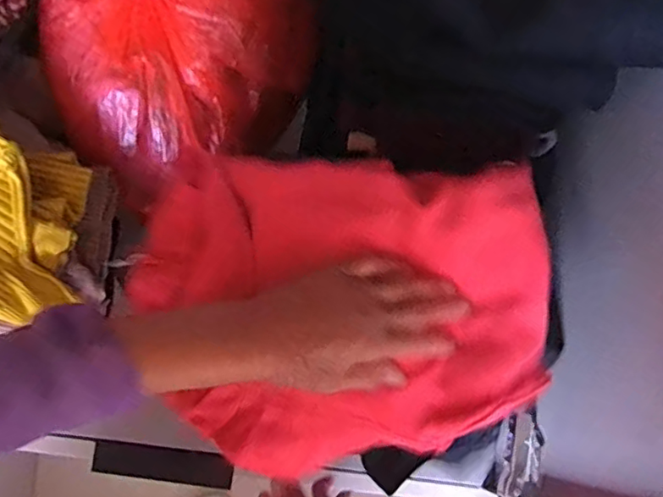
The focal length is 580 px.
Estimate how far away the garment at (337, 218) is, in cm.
41.8
